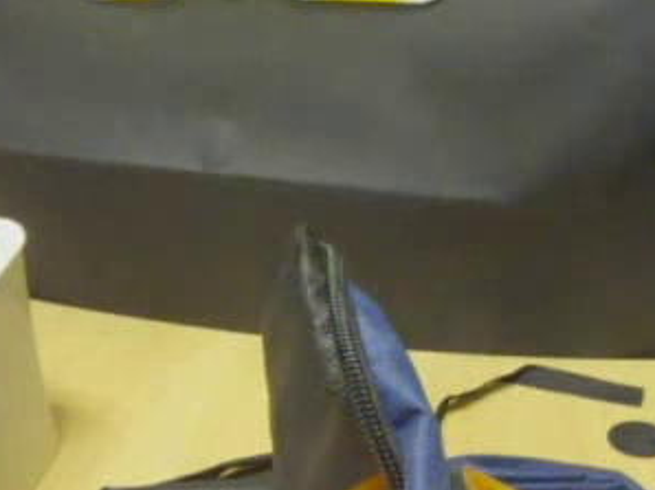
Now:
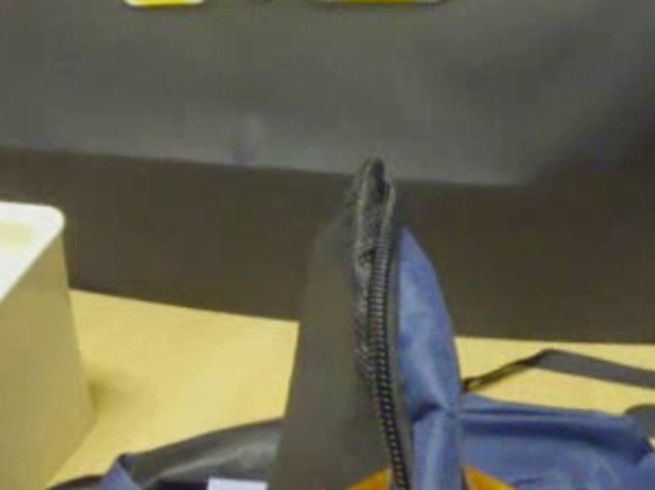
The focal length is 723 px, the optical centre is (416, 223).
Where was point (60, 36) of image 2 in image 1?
[17, 28]
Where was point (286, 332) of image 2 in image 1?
[251, 347]
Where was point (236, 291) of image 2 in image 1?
[199, 303]
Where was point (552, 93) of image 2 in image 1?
[540, 103]
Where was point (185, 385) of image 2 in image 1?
[150, 406]
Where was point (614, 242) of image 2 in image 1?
[596, 257]
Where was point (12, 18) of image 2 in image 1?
out of view
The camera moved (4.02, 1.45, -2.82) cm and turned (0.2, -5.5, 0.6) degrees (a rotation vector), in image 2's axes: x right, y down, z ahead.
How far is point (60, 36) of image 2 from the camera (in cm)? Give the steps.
Match in image 1: (17, 28)
Lens distortion: too large to triangulate
Depth ≈ 69.1 cm
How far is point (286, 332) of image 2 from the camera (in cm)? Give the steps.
Match in image 1: (251, 347)
Lens distortion: too large to triangulate
Depth ≈ 71.9 cm
